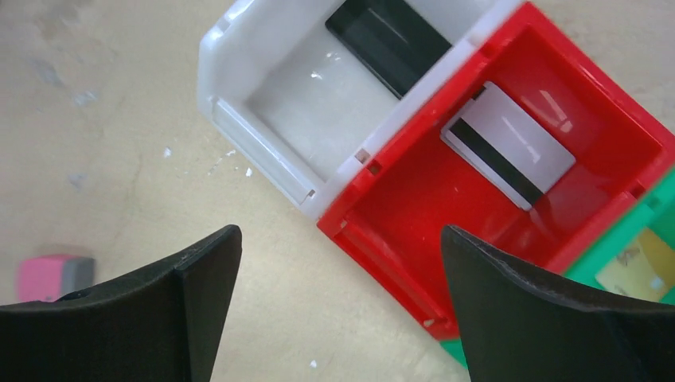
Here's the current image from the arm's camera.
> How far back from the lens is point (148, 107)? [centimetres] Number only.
28.4
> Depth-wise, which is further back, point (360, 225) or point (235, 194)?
point (235, 194)
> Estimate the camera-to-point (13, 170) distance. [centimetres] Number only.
29.5
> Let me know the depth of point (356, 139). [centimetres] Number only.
27.3
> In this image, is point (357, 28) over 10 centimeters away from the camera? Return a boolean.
true
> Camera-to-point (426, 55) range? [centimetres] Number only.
26.1
